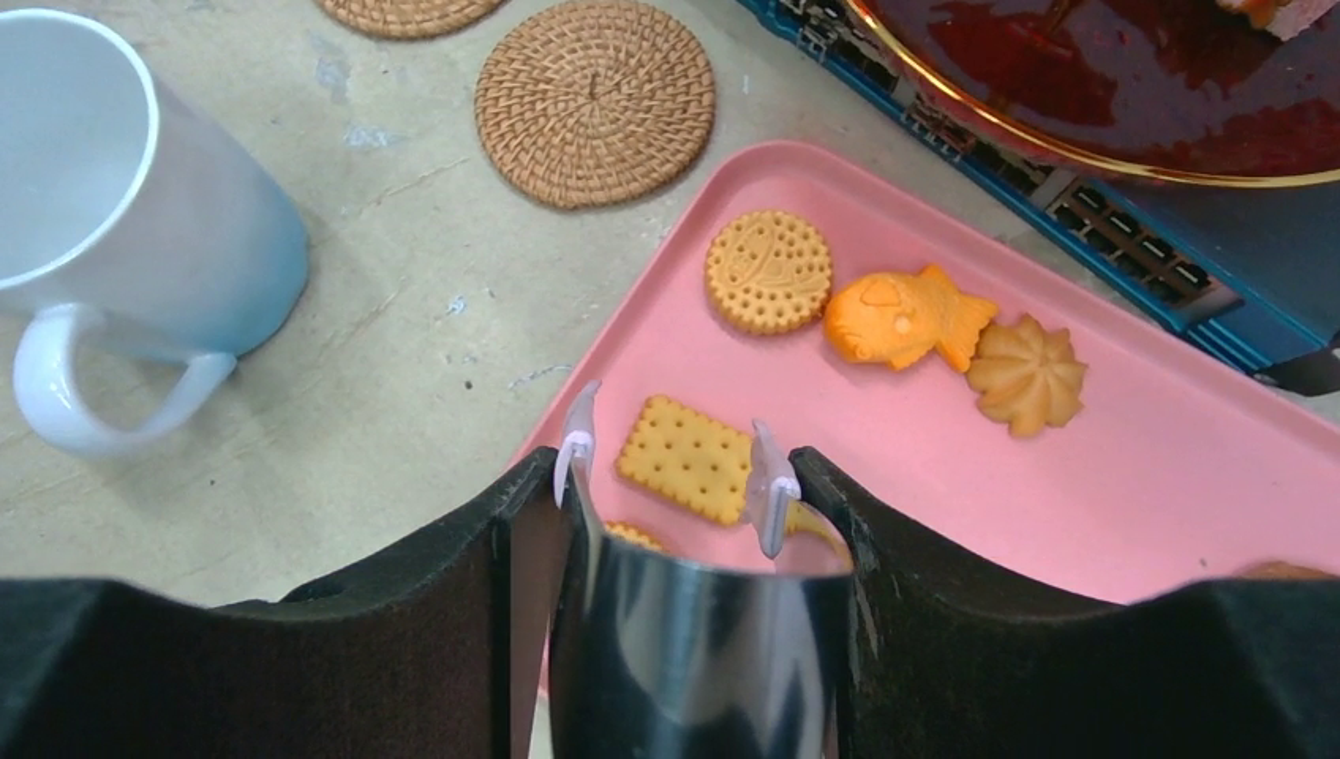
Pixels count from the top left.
**Would a small pan to the right move the white mug closer to the edge of the picture?**
yes

**Cutting a strip off one side of this photo to lose the white mug but keep the fish pastry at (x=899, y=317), which side should I cut, left or right?**
left

**If the image centre were the origin and the x-axis pointed left, would the pink tray at (x=1179, y=489)'s x value be negative or positive?**
negative

